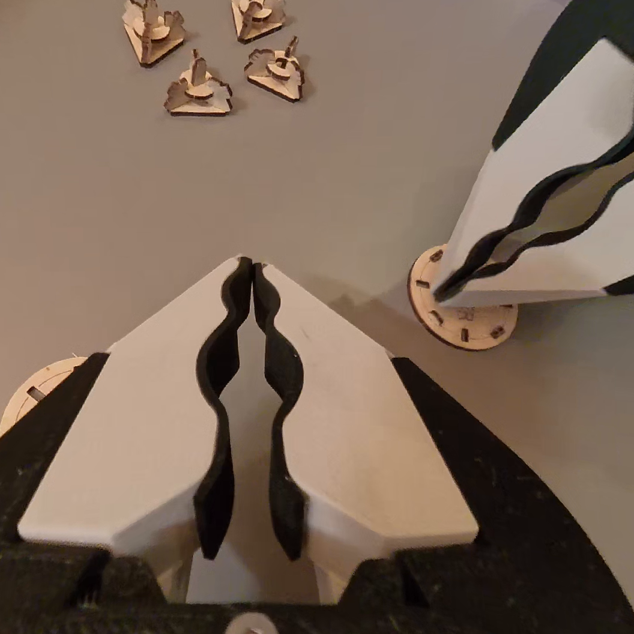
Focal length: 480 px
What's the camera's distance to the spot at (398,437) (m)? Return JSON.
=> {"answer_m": 0.081}
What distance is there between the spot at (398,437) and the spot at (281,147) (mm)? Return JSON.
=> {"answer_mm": 189}
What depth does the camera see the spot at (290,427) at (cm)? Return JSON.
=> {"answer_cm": 8.1}
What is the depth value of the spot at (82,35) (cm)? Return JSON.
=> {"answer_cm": 22.9}
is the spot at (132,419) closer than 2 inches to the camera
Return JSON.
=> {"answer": false}
